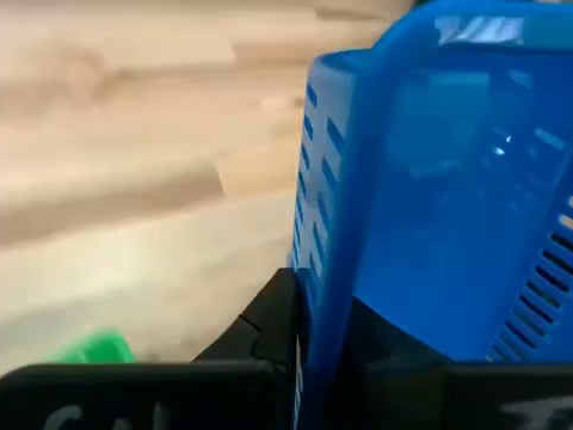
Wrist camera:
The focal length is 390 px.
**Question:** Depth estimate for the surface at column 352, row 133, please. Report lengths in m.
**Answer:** 0.063

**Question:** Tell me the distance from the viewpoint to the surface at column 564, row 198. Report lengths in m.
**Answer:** 0.161

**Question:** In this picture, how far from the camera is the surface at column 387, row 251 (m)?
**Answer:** 0.157

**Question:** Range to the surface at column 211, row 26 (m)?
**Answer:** 0.365

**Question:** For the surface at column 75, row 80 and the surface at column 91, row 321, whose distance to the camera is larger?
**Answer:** surface at column 75, row 80

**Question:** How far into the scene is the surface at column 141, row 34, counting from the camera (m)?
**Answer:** 0.332

